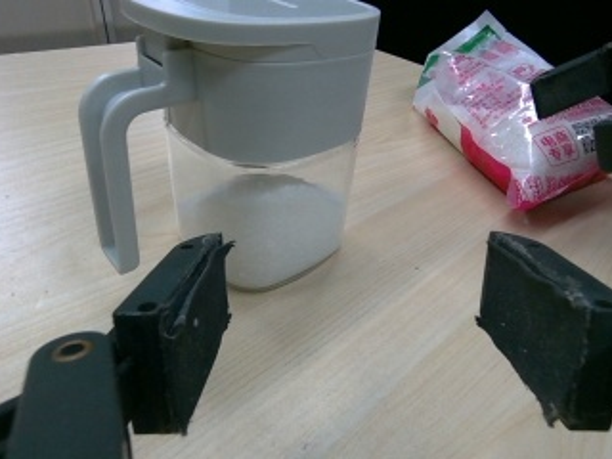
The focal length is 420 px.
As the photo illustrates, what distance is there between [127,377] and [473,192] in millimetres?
266

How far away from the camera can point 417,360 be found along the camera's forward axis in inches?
6.71

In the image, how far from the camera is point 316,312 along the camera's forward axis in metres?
0.19

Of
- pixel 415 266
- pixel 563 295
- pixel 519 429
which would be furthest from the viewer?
pixel 415 266

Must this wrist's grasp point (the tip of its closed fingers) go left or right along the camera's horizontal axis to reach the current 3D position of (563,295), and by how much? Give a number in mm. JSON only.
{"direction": "right", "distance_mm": 30}

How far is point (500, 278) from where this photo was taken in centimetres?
8.9

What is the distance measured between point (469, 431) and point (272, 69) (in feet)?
0.47

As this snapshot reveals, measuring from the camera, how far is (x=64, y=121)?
0.31 metres

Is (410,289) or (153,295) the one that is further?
(410,289)

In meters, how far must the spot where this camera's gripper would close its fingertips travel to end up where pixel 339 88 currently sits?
0.07

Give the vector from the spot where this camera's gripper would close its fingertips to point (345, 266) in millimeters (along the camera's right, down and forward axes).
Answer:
(6, 11, 99)

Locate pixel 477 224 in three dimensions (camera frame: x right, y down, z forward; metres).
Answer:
(0.106, -0.003, 0.252)

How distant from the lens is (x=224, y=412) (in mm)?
147

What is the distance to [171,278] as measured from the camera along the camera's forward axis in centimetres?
7.6

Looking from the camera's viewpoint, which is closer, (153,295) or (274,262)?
(153,295)

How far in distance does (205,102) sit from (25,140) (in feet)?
0.69

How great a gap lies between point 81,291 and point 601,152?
22.7cm

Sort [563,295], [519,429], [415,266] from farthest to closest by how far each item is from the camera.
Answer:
[415,266] > [519,429] > [563,295]

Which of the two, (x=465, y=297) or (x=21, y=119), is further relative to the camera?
(x=21, y=119)

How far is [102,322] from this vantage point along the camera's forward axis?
0.17 metres

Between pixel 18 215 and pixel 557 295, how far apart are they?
0.810 ft

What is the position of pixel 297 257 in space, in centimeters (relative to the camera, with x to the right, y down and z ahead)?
(-0.4, 1.3, 19.1)

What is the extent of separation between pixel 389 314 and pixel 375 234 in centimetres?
6.0

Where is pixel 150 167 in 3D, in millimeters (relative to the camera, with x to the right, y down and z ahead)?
(-100, -40, 271)

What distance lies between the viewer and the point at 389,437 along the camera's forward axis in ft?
0.47

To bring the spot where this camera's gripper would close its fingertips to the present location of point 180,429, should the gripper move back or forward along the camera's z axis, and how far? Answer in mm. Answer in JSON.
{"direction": "back", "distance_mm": 43}

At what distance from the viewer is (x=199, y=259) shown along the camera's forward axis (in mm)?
84
